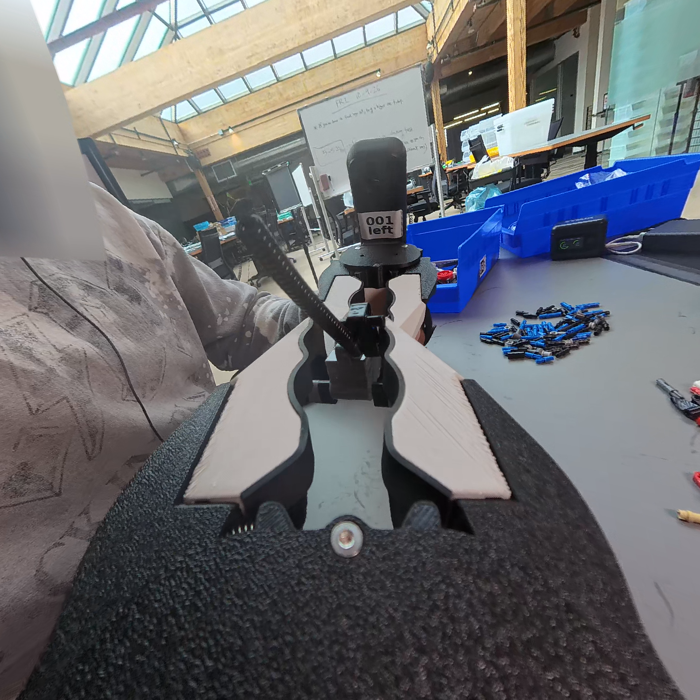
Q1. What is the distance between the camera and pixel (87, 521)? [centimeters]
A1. Approximately 19.3 cm.

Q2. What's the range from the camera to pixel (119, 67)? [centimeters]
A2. Approximately 432.9 cm.

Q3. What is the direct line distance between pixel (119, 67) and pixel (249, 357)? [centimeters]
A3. Approximately 656.7 cm.

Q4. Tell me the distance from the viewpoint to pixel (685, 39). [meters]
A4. Approximately 3.452 m.

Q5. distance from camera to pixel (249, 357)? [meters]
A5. Approximately 0.432 m.

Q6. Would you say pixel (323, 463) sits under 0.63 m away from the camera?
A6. Yes.

